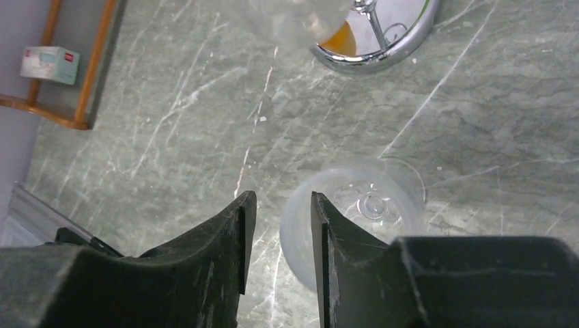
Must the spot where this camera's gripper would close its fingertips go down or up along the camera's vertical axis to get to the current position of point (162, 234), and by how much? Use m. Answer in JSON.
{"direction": "down", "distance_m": 0.083}

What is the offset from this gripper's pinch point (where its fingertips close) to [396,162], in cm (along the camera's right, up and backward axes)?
(10.5, 1.9, -14.1)

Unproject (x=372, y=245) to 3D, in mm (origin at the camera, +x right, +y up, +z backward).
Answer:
(21, -23, -81)

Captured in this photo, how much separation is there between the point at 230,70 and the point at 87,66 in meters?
0.304

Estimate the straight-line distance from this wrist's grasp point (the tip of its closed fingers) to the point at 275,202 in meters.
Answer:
0.198

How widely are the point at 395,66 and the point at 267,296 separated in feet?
0.938

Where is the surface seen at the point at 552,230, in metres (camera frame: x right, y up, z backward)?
(0.207, -0.055, -0.235)

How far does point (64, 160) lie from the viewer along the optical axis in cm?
53.9

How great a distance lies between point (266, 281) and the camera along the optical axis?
34.1cm

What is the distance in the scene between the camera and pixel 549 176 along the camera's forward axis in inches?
9.39

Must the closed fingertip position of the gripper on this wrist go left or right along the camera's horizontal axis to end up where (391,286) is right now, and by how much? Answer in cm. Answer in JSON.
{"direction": "right", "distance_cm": 1.8}

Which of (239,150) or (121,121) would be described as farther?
(121,121)

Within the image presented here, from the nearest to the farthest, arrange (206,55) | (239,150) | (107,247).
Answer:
(239,150) < (206,55) < (107,247)

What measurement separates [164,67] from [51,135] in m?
0.311

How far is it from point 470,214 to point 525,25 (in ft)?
0.559

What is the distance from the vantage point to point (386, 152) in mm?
295

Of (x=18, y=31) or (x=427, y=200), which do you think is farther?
(x=18, y=31)

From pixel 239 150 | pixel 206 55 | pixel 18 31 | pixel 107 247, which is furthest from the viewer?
pixel 18 31

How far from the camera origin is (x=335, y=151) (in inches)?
12.50

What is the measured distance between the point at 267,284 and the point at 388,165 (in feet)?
0.628

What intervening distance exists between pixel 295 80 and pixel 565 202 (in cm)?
27.4

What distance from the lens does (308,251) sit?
1.056ft

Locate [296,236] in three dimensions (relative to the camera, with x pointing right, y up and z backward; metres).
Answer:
(0.002, -0.082, -0.330)

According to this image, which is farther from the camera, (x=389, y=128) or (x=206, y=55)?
(x=206, y=55)

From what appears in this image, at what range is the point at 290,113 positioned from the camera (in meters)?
0.345

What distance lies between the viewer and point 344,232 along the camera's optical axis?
0.301 feet

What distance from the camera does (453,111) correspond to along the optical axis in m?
0.272
